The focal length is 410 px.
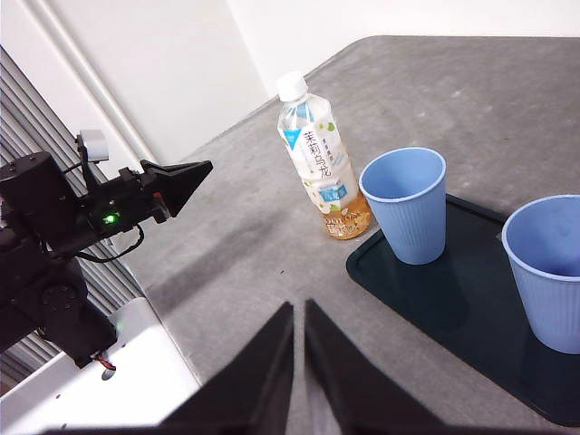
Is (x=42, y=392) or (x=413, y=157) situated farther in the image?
(x=42, y=392)

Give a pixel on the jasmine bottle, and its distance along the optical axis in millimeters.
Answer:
[323,171], 434 millimeters

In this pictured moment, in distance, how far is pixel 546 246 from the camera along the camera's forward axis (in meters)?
0.33

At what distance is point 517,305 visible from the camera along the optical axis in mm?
367

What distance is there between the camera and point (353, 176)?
462 millimetres

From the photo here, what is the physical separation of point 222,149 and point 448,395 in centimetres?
64.5

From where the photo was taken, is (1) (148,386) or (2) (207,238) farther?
(2) (207,238)

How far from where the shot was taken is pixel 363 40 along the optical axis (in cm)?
100.5

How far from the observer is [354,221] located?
1.615 feet

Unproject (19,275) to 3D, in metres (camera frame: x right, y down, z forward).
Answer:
(-0.279, 0.060, 0.412)

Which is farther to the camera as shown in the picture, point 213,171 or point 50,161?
point 213,171

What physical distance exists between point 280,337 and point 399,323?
1.087 feet

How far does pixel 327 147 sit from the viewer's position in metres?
0.41

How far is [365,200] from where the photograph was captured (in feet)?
1.62

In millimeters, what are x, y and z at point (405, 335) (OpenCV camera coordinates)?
(103, 114, 389)

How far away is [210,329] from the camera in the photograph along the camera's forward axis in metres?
0.49

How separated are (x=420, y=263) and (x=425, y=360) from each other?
10.7 centimetres

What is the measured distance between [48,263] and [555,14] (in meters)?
0.82
